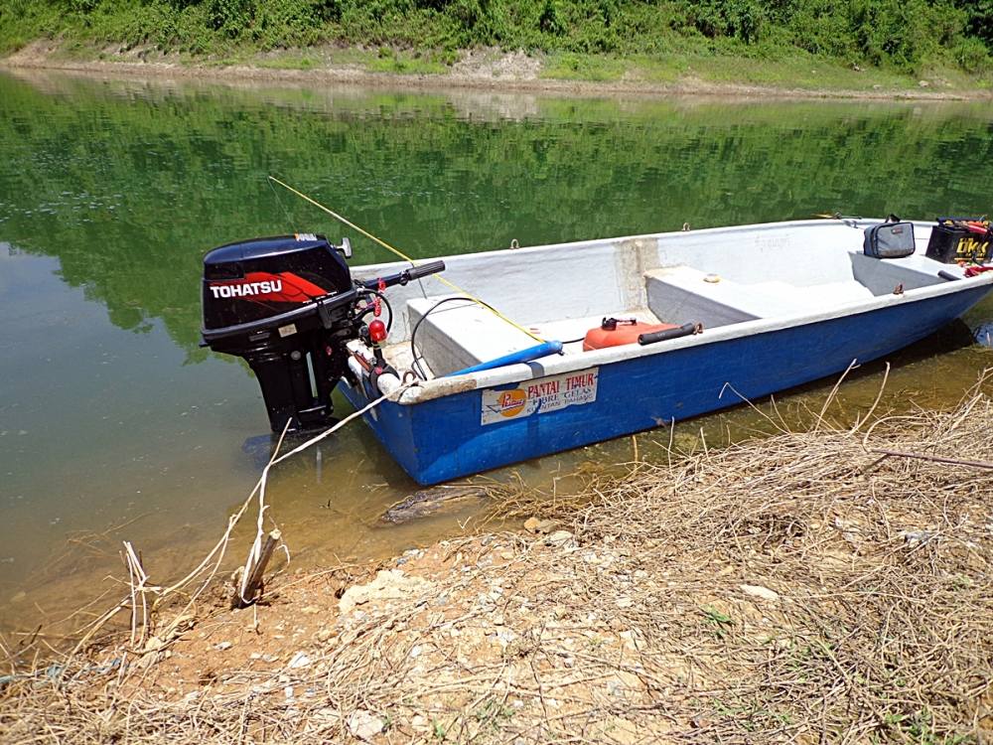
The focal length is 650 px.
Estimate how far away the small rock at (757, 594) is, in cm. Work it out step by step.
Endpoints: (740, 587), (779, 596)
True span ≈ 16.1 cm
Span in pixels = √((779 − 740)² + (596 − 587)²) = 40 px
Distance = focal length × true span / span in pixels = 650 × 16.1 / 40 = 261.6 cm
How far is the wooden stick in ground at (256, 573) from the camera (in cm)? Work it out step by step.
Endpoints: (273, 530), (242, 608)
True span ≈ 37.4 cm
Span in pixels = √((273 − 242)² + (608 − 530)²) = 84 px
Distance = focal length × true span / span in pixels = 650 × 37.4 / 84 = 289.4 cm
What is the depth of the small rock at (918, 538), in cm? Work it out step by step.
Endpoints: (901, 537), (934, 536)
True span ≈ 14.7 cm
Span in pixels = √((934 − 901)² + (537 − 536)²) = 33 px
Distance = focal length × true span / span in pixels = 650 × 14.7 / 33 = 289.5 cm
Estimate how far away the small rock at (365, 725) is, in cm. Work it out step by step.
Endpoints: (346, 725), (384, 725)
True span ≈ 12.5 cm
Span in pixels = 384 − 346 = 38 px
Distance = focal length × true span / span in pixels = 650 × 12.5 / 38 = 213.8 cm
